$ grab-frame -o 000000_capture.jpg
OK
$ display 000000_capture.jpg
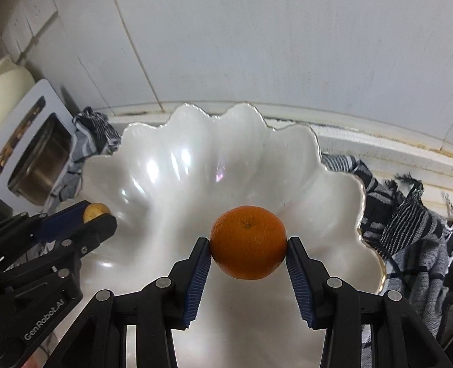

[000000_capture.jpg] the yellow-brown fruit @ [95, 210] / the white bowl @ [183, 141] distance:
112 mm
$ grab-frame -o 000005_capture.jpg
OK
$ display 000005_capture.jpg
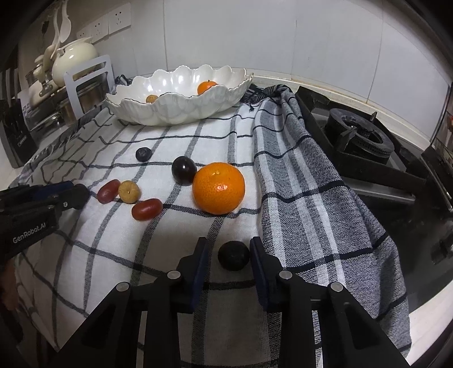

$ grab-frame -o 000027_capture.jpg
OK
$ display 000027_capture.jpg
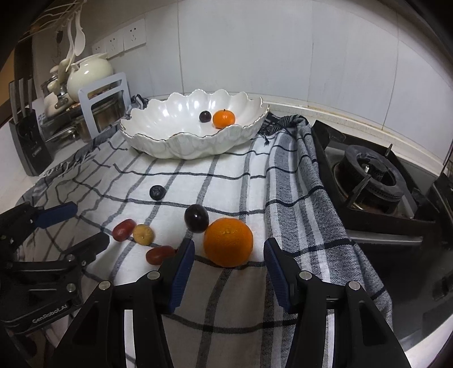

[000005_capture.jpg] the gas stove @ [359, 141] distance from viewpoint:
166 mm
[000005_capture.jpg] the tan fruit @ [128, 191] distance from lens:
146 mm
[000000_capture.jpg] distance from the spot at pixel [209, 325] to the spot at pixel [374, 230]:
167 mm
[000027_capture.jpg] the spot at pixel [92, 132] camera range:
326 mm
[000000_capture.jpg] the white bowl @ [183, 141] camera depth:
213 mm
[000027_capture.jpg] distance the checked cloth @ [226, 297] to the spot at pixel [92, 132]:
472 mm
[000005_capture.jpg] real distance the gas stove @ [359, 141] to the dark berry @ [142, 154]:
272 mm
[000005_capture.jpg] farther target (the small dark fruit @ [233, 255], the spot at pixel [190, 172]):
the spot at pixel [190, 172]
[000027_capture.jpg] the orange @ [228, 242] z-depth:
138 mm
